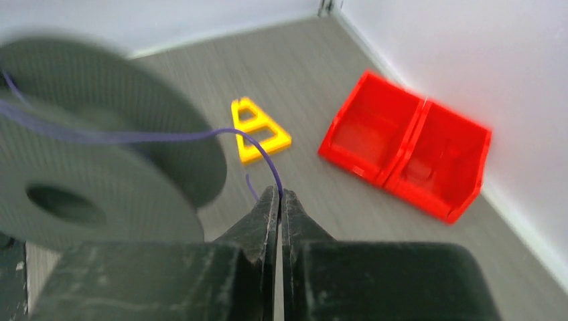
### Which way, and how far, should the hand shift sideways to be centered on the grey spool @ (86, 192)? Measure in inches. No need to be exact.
Probably 5 in left.

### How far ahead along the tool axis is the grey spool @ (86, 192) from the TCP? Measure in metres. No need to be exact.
Estimated 0.02 m.

